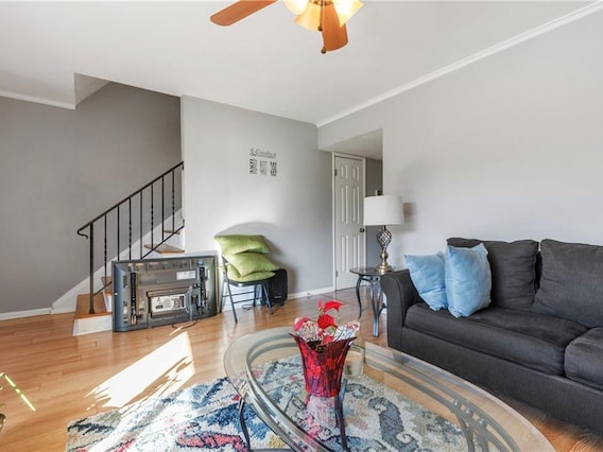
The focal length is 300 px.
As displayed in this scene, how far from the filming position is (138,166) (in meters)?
4.19

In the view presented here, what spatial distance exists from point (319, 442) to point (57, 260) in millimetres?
4023

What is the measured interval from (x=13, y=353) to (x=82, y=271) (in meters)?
1.51

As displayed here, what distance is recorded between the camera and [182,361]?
2.31m

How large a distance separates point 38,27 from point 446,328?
354 cm

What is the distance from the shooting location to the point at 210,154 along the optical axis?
3.61 metres

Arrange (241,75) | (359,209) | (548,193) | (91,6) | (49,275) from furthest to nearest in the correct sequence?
(359,209), (49,275), (241,75), (548,193), (91,6)

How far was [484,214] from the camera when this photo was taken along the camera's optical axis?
2.69 m

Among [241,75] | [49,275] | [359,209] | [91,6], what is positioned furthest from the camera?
[359,209]

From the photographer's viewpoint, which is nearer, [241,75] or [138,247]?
[241,75]

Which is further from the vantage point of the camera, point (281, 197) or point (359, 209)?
point (359, 209)

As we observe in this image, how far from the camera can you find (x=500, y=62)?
2569 mm

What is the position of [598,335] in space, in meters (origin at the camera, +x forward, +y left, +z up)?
(1.61, -1.51, -0.56)

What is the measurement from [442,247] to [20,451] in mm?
3244

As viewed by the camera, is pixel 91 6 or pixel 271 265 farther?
pixel 271 265

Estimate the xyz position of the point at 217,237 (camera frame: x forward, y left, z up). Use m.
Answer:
(3.57, 1.00, -0.13)

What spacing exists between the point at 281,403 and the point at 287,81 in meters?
2.88

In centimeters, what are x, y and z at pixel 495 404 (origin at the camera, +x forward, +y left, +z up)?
(118, -73, -68)

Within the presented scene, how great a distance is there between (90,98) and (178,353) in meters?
3.48

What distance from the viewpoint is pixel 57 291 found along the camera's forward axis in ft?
11.8

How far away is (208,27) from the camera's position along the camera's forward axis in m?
2.19

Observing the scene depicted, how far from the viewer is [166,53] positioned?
2.52m

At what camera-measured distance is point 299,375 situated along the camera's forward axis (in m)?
1.49
